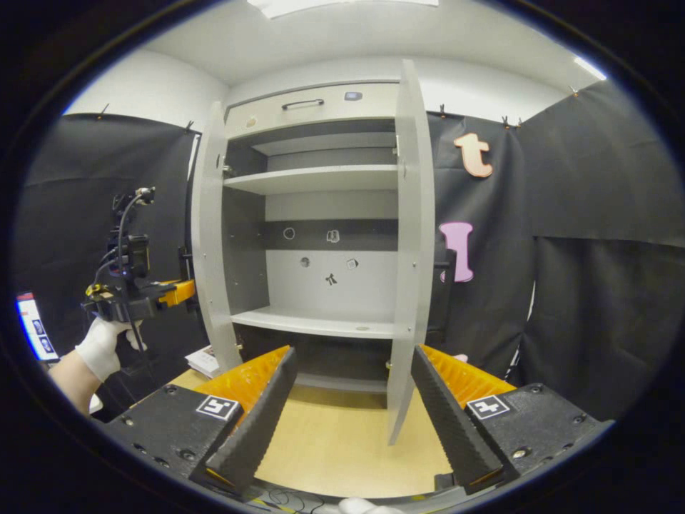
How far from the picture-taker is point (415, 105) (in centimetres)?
21.6

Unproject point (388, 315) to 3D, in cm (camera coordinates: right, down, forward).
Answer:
(17.3, 24.9, 82.3)

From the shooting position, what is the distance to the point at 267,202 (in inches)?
34.77

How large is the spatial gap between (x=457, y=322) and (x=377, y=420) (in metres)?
0.719

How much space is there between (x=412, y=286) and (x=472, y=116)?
1.316m

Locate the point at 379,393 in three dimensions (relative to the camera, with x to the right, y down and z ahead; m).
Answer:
(0.125, 0.532, 0.647)

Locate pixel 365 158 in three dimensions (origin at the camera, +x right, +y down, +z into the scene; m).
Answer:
(0.082, -0.413, 0.766)

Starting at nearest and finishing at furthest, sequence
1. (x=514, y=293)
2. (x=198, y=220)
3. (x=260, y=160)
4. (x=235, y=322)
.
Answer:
(x=198, y=220) → (x=235, y=322) → (x=260, y=160) → (x=514, y=293)

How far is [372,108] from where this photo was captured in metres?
0.460

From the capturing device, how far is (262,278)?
874 millimetres

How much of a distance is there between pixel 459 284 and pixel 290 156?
3.318 ft

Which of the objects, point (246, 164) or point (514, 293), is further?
point (514, 293)

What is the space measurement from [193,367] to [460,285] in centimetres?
128.2

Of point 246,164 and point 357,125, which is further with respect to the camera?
point 246,164

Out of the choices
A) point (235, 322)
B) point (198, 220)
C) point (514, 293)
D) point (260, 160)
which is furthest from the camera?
point (514, 293)

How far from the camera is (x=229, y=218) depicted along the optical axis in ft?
2.059

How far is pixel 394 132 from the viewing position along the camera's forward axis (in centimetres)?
56.1

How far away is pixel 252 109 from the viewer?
50.7cm

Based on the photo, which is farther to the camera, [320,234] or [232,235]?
[320,234]

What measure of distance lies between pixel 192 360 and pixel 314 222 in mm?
805

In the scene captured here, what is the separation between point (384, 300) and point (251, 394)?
83.3cm

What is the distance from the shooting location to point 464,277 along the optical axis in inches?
39.04

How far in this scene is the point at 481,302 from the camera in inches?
39.37
